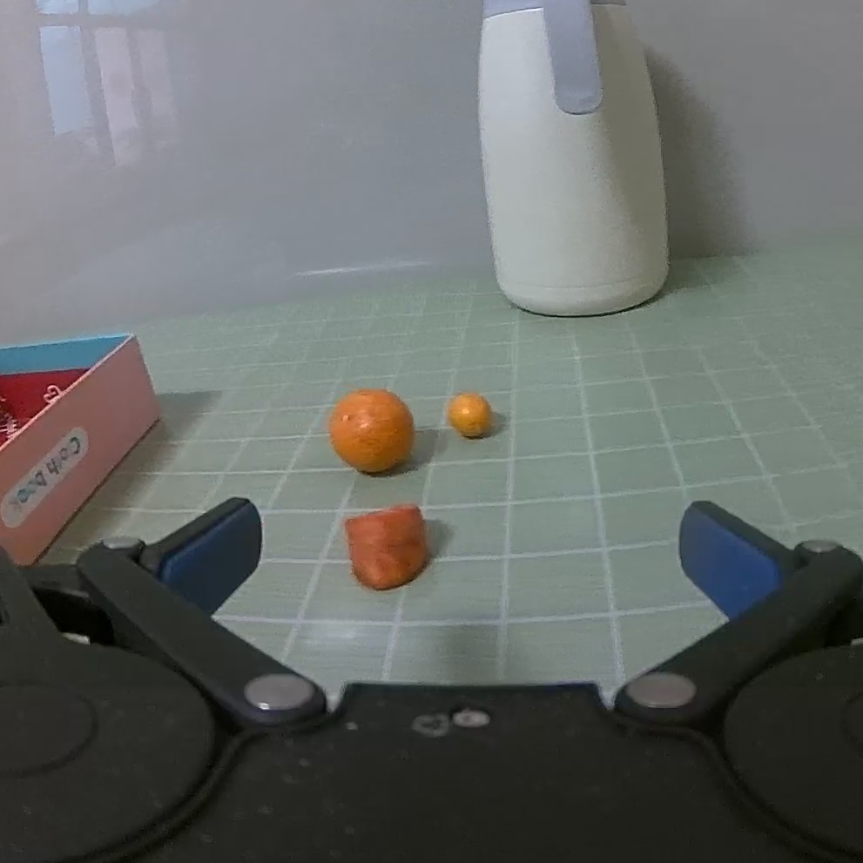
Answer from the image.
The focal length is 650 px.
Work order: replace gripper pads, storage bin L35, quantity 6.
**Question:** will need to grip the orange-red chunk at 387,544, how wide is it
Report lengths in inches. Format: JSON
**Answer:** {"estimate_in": 1.2}

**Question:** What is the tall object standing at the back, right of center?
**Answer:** It is a white jug with a grayish handle.

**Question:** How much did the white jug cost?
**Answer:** Can't tell from the photo.

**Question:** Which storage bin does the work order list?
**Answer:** Bin L35.

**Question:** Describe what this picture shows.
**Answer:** A gripper with two blue-padded fingers faces a green surface with a grid pattern, where two round orange objects and an orange-red chunk lie near a pink box and a white jug.

